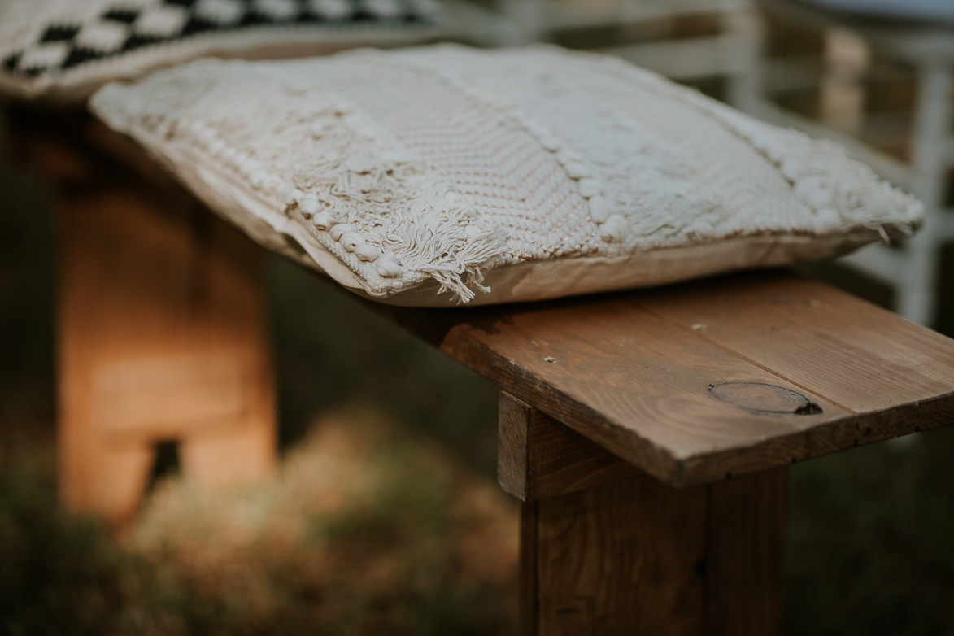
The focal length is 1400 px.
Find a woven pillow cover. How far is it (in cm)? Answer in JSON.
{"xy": [497, 171], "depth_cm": 95.7}
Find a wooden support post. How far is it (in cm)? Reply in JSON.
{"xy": [155, 348], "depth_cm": 166.3}
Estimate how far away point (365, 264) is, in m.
0.865
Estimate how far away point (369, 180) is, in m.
0.924
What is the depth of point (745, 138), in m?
1.057
